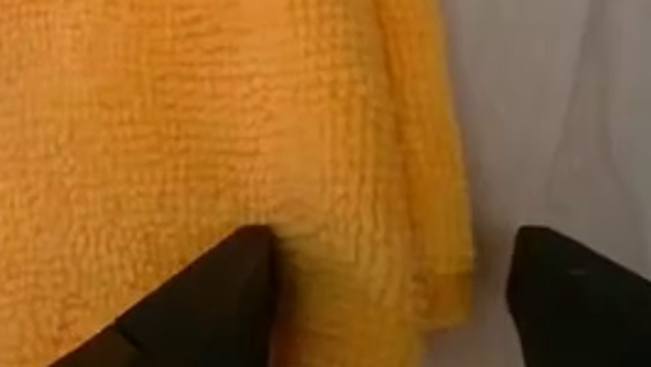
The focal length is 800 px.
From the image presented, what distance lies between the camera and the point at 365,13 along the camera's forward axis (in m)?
0.100

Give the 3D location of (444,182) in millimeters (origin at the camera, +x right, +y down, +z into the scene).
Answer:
(15, 0, 100)

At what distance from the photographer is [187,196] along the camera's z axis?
0.105m

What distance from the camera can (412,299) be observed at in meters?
0.100

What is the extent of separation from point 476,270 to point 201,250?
3.5cm

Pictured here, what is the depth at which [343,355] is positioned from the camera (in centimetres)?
10.0

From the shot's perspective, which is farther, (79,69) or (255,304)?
(79,69)

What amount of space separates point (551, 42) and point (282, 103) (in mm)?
34

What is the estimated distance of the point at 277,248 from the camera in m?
0.101

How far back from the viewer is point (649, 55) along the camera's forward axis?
0.095 m

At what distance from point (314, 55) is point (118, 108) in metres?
0.028

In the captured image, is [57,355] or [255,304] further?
[57,355]

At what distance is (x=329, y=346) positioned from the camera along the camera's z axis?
0.101 m

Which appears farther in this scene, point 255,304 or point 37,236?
point 37,236

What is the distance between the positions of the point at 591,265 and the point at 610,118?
0.018 m

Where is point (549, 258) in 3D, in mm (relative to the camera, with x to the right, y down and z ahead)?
(26, 9, 94)

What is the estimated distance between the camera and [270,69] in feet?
0.332

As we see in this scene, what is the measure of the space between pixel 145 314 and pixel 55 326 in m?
0.033

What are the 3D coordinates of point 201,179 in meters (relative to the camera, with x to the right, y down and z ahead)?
(-0.016, -0.001, 0.104)

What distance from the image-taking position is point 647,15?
0.095m
